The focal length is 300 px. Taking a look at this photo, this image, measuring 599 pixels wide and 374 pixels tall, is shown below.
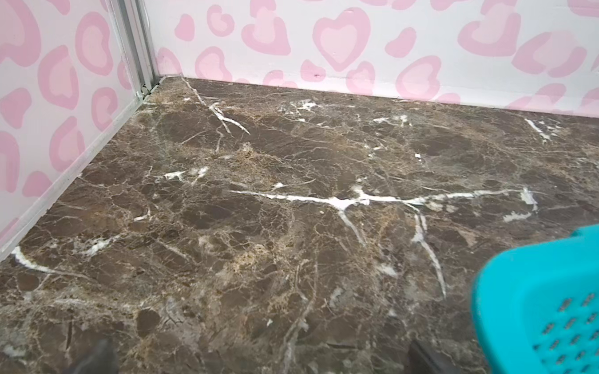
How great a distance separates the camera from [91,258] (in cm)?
21.1

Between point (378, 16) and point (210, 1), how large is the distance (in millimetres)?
221

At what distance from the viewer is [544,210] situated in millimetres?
297

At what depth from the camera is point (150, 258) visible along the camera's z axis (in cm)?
21.8

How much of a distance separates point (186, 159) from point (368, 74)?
0.285m

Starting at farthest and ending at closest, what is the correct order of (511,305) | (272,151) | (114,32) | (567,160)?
(114,32)
(567,160)
(272,151)
(511,305)

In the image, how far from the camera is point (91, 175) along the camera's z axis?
0.884 feet

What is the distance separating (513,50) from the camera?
0.413 meters

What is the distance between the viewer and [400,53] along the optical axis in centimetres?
42.1

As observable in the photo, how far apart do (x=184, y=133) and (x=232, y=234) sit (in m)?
0.149

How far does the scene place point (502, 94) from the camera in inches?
17.61

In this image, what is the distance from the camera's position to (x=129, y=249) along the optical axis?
8.66 inches

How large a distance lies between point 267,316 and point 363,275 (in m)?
0.076

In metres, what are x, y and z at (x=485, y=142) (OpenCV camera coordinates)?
(0.201, -0.046, 0.364)

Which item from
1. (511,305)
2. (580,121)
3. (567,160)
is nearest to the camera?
(511,305)

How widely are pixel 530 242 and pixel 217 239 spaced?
0.252 m

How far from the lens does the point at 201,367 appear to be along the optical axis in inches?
6.85

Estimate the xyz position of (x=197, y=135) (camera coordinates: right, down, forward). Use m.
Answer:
(-0.119, -0.055, 0.328)

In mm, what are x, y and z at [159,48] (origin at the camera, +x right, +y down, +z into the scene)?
(-218, -201, 435)

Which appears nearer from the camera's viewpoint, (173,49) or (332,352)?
(332,352)

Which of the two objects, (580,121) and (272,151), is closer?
(272,151)

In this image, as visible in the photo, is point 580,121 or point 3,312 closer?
point 3,312

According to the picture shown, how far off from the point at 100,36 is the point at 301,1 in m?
0.265
